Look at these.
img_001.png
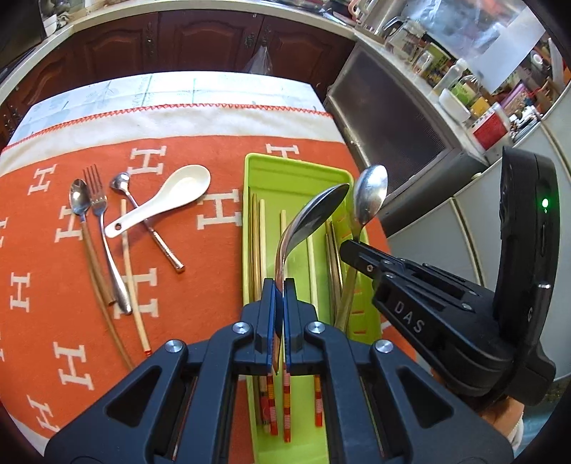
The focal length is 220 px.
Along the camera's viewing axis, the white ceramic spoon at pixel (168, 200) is 20.1 cm out.
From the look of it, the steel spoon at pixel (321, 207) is 14.5 cm from the camera.
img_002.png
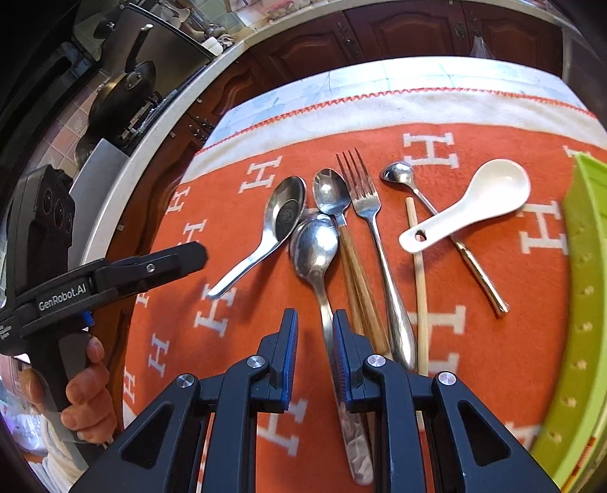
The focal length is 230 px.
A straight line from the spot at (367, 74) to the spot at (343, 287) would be 31.0 cm long.
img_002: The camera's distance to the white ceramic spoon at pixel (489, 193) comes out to 12.2 cm.
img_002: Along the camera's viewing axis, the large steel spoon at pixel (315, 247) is 16.1 cm out.
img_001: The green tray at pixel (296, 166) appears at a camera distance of 22.4 cm.
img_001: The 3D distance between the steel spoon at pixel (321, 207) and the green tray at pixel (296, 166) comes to 9.4 cm.
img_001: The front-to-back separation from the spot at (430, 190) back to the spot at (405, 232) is 9.5 cm.
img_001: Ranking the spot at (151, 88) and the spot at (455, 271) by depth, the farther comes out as the spot at (455, 271).
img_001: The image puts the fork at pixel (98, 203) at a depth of 17.8 cm.
